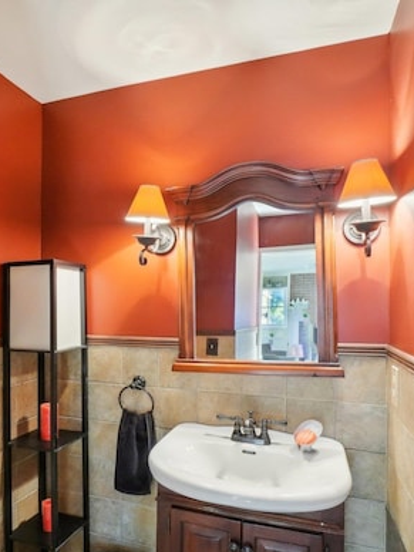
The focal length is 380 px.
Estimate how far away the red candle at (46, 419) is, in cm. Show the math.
Edges: (45, 401), (45, 441)
Actual size ~ 18.9 cm
Apparent size = 441 - 401 = 40 px
Depth = focal length * actual size / apparent size = 380 * 18.9 / 40 = 179.5 cm
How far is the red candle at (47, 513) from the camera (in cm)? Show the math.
Edges: (46, 497), (46, 533)
Actual size ~ 17.3 cm
Apparent size = 533 - 497 = 36 px
Depth = focal length * actual size / apparent size = 380 * 17.3 / 36 = 182.6 cm
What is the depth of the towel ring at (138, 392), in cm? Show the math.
Edges: (137, 375), (137, 414)
Actual size ~ 19.7 cm
Apparent size = 414 - 375 = 39 px
Depth = focal length * actual size / apparent size = 380 * 19.7 / 39 = 191.9 cm
